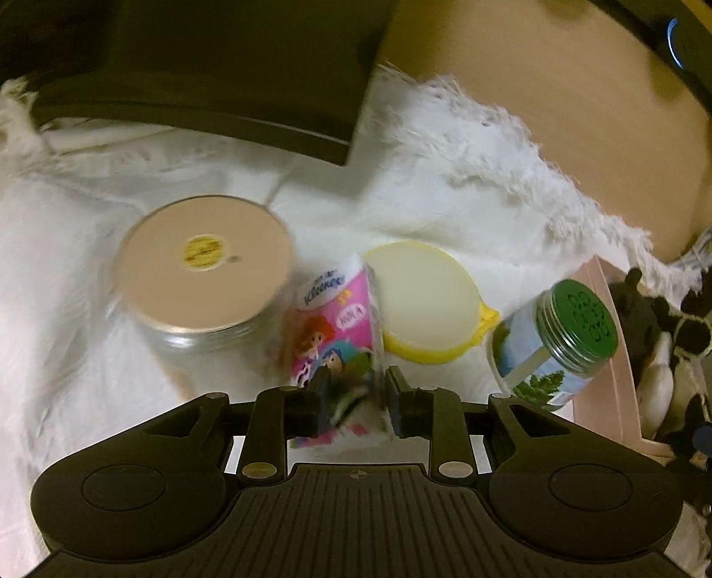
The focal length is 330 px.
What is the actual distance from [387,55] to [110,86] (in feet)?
0.820

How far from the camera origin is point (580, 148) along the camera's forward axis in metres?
0.279

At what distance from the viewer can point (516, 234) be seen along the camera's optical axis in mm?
299

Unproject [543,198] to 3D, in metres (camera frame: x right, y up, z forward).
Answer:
(0.179, 0.094, 0.279)

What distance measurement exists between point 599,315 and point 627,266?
0.231m

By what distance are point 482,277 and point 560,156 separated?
169mm

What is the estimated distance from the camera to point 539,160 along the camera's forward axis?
27.0cm

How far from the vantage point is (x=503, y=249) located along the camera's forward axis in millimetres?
309

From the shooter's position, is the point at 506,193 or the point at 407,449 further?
the point at 506,193

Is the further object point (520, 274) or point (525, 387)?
point (520, 274)

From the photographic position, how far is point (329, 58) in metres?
0.162

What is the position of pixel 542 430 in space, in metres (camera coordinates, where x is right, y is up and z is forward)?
(0.050, -0.037, 0.075)

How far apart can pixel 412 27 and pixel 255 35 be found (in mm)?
160

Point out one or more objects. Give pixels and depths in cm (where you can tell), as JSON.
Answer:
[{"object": "pink Kleenex tissue pack", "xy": [335, 329]}, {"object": "round yellow-rimmed container", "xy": [430, 303], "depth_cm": 25.1}, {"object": "green-lidded jar", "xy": [556, 341], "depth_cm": 17.7}, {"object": "white cloth", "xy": [66, 275]}, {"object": "beige lid", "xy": [203, 263], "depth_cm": 11.5}]

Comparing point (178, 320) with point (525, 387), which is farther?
point (525, 387)

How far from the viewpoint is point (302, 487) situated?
57 mm

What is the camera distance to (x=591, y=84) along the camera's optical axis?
0.224 meters

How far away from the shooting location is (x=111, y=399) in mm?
154
